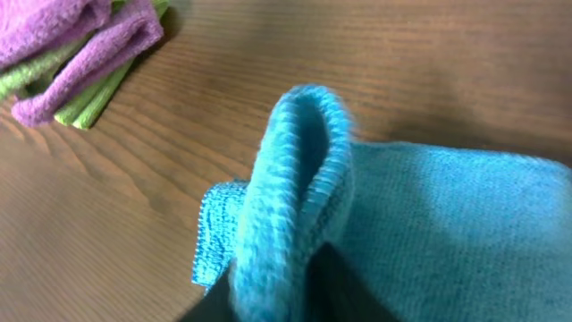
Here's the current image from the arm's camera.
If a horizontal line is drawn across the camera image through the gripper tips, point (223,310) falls below it.
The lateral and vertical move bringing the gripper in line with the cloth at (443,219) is 2.2 inches to the right and 0.4 inches up.
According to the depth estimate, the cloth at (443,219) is 4.0 inches from the camera.
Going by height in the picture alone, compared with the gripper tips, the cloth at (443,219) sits higher.
